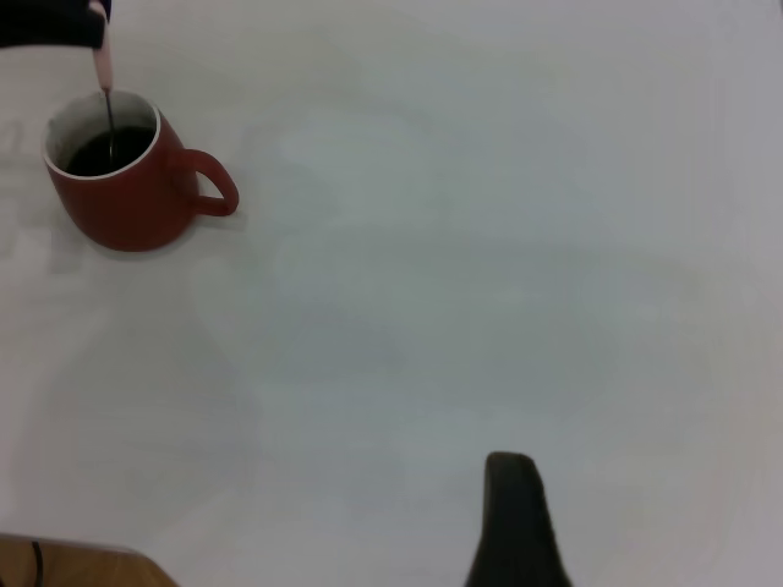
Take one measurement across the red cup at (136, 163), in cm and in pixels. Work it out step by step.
Actual size ≈ 9.0 cm
Opposite edges: (62, 199), (181, 143)
Size in pixels = sqrt((181 - 62)^2 + (199 - 143)^2) = 132 px
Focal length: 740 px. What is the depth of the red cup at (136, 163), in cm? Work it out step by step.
Distance from the camera = focal length * actual size / size in pixels = 740 * 9.0 / 132 = 50.5 cm
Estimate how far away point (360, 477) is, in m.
0.48
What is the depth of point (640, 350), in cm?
52.4
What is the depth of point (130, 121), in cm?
54.3
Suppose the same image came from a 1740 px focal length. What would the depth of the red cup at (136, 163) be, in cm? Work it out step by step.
Distance from the camera = focal length * actual size / size in pixels = 1740 * 9.0 / 132 = 118.6 cm
